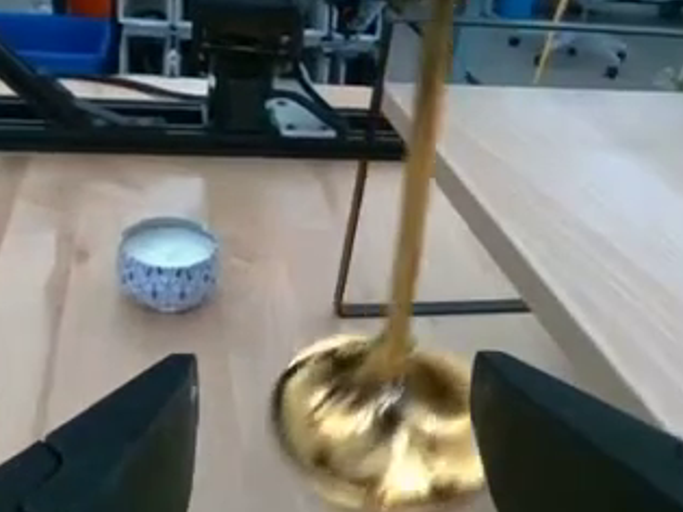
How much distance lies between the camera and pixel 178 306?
404 millimetres

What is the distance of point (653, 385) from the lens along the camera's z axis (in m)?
0.193

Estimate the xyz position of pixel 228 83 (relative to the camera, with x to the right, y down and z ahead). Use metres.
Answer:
(-0.095, -0.144, 0.580)

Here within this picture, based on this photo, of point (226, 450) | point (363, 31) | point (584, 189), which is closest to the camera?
point (584, 189)

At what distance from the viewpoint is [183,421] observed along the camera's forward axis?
3.57 inches

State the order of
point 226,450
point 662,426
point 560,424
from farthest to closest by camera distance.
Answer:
point 226,450 > point 662,426 > point 560,424

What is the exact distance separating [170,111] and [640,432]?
57.8 cm

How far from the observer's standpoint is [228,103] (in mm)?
587

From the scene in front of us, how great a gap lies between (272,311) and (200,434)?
0.110m

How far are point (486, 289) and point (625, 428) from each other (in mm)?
413

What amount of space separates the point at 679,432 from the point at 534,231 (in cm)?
9.5

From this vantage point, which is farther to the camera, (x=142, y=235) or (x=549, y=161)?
(x=142, y=235)

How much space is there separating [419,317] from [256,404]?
0.134m

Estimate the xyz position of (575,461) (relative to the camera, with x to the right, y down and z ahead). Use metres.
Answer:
(0.025, 0.022, 0.080)

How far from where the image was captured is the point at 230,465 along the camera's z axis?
32.7 cm

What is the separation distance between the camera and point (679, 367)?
0.663 feet

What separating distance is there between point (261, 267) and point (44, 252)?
14.3 cm

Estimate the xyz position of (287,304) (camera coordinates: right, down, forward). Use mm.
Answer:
(-35, 31, 438)

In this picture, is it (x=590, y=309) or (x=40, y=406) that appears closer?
(x=590, y=309)

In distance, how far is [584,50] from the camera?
12.820 feet

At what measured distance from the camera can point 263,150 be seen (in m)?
0.604

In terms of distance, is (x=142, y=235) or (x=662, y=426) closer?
(x=662, y=426)

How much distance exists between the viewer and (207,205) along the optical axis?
0.526 m
